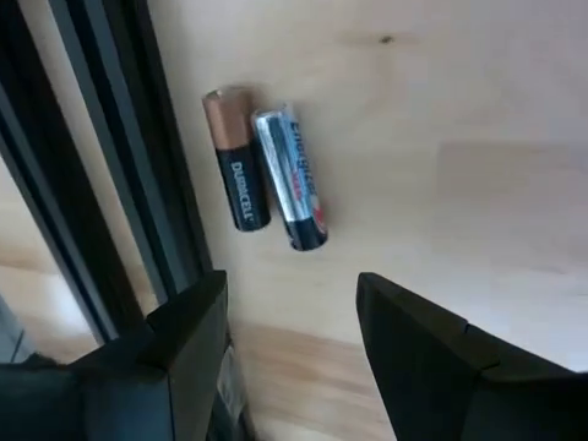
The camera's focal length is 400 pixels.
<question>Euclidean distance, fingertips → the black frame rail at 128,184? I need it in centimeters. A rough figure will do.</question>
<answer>8</answer>
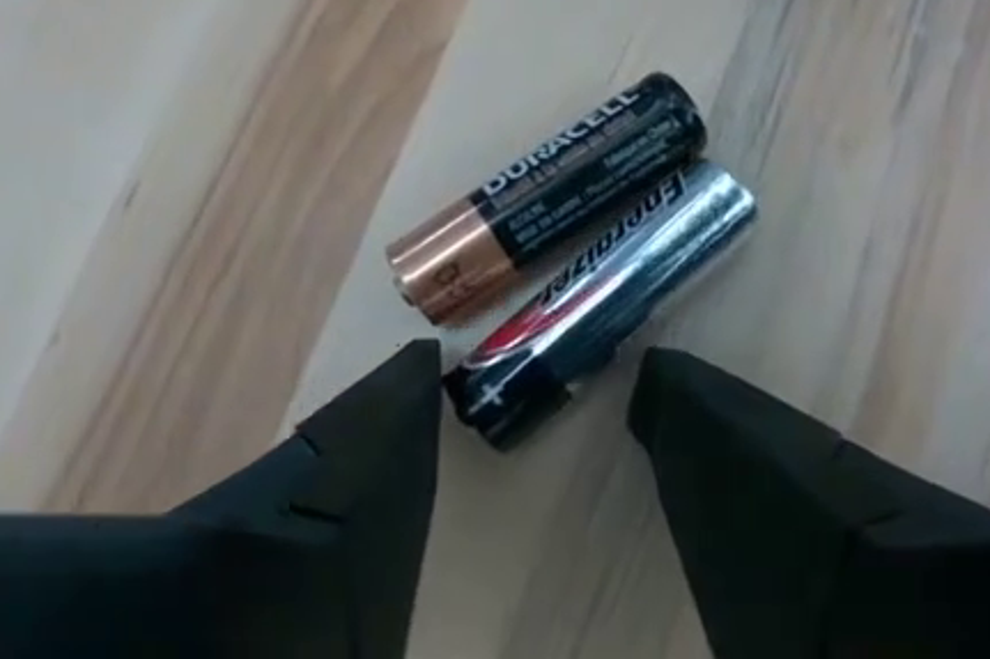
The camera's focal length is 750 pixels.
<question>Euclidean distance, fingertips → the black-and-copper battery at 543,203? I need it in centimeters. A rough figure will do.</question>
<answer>3</answer>
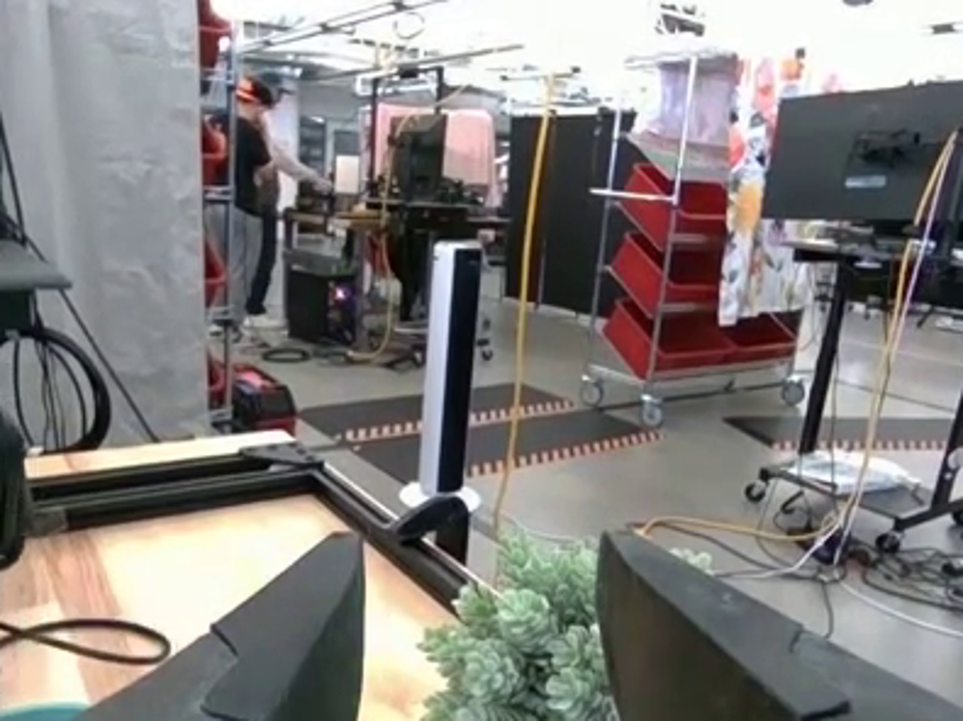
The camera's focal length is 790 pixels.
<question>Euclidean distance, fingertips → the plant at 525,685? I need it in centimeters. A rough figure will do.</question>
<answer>18</answer>
